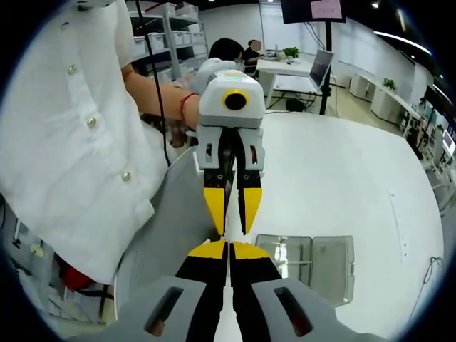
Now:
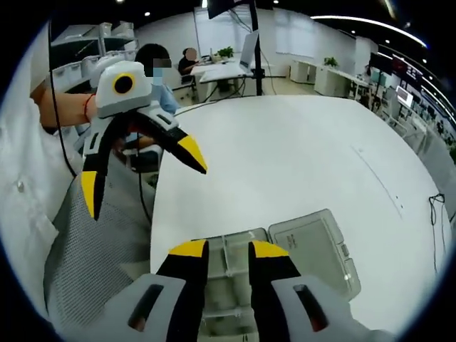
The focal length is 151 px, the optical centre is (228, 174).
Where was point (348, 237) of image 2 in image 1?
[359, 261]
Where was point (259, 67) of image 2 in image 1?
[327, 85]
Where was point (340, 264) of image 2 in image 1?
[345, 277]
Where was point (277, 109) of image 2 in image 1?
[337, 135]
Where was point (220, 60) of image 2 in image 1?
[285, 59]
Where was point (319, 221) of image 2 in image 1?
[343, 243]
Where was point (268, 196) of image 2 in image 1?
[316, 214]
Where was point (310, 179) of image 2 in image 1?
[347, 209]
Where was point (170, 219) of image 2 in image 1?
hidden
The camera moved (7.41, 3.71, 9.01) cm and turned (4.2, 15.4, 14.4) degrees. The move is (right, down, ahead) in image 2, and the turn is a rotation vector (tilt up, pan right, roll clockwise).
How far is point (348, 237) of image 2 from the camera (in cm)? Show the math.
Same point in image 1: (359, 261)
Lens distortion: too large to triangulate
Depth by eye ≈ 19.0 cm
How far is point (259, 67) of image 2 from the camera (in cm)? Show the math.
Same point in image 1: (327, 85)
Lens distortion: too large to triangulate
Depth by eye ≈ 70.3 cm
